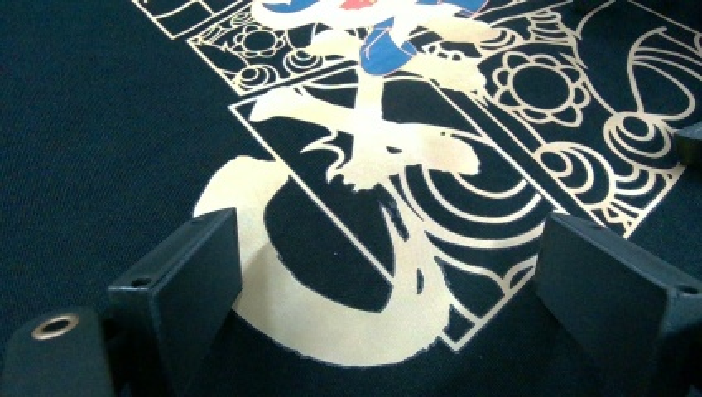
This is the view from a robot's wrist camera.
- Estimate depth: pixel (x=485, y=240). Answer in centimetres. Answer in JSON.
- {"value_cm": 10.5}
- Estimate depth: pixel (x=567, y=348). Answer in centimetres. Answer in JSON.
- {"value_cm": 9.1}
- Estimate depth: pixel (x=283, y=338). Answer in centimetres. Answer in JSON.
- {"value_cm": 9.2}
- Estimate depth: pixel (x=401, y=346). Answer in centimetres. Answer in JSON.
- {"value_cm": 9.1}
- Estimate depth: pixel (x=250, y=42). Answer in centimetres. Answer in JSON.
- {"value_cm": 14.8}
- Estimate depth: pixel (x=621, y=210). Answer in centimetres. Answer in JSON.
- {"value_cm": 11.0}
